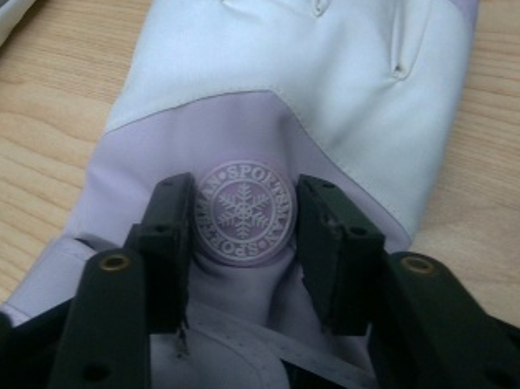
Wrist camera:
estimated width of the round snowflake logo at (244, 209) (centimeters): 2.5
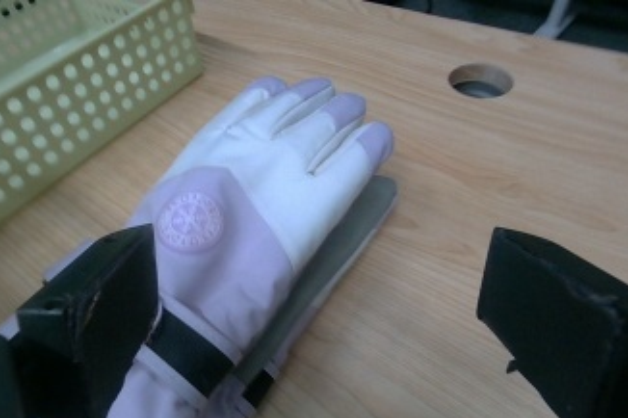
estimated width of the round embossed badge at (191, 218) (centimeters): 2.8
